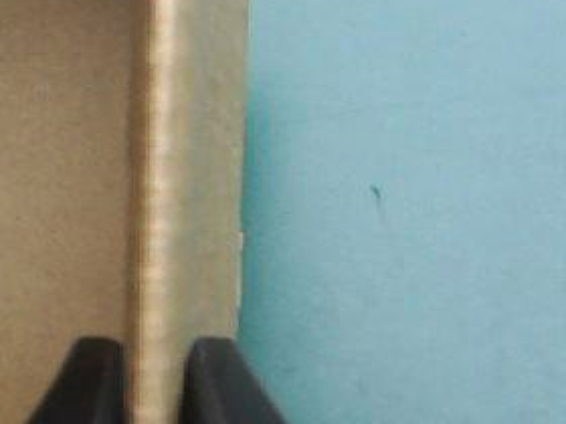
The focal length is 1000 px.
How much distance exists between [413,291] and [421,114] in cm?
4.0

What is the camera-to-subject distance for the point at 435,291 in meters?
0.219

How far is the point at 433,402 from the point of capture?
0.700ft

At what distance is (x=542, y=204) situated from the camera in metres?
0.223

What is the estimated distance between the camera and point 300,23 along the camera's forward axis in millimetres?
235

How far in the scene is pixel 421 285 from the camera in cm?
21.9

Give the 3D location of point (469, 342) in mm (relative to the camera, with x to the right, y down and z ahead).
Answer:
(38, 27, 216)

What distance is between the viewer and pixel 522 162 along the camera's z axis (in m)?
0.226

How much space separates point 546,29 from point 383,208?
2.19 inches

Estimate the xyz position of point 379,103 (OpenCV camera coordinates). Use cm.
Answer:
(2.1, -2.5, 23.0)

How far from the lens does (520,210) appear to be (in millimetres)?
223

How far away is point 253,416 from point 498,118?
0.144 metres

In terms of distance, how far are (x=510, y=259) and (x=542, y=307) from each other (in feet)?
0.038

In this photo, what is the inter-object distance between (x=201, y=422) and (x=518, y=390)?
127 millimetres

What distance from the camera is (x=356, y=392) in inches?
8.42

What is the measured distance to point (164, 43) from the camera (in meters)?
0.093

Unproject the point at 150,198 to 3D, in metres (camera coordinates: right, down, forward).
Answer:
(-0.012, -0.001, 0.092)

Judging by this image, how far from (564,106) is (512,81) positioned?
12 millimetres
